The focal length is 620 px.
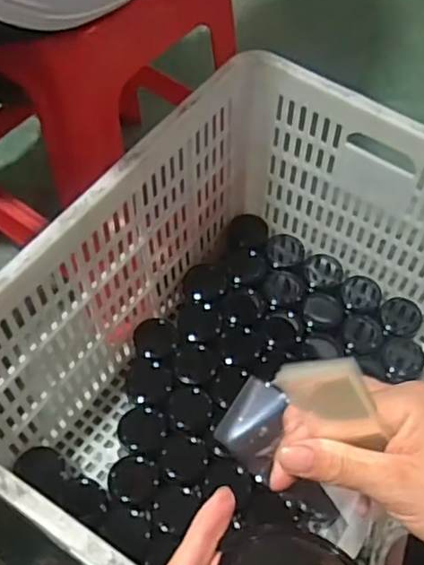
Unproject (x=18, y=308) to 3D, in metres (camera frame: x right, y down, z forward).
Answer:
(-0.200, 0.029, 0.662)

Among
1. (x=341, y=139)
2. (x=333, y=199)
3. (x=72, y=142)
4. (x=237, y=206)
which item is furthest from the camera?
(x=237, y=206)

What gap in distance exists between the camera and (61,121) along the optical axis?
70.9 cm

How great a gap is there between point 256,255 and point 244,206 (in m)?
0.091

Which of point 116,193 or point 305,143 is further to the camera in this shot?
point 305,143

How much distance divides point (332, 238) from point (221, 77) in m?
0.302

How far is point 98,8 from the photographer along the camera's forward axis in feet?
2.086

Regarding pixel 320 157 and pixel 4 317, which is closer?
pixel 4 317

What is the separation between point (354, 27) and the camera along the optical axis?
1.397m

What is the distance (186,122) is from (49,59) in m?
0.166

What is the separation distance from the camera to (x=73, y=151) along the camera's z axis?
72.5 centimetres

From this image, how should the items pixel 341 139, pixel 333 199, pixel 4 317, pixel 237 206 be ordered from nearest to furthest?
1. pixel 4 317
2. pixel 341 139
3. pixel 333 199
4. pixel 237 206

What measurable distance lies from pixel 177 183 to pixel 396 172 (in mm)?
277

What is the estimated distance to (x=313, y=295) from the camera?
0.960 meters

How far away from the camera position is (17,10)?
1.949 ft

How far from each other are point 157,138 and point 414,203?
337 millimetres

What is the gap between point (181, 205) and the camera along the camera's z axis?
86.1cm

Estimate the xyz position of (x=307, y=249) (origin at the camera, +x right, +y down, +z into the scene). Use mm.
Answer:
(154, -50, 1001)

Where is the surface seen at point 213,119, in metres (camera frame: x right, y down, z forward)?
(0.004, -0.201, 0.815)

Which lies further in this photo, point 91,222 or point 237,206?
point 237,206

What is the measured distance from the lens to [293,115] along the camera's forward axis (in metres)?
0.835

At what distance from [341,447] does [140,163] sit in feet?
1.658

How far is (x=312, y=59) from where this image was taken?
1403 millimetres
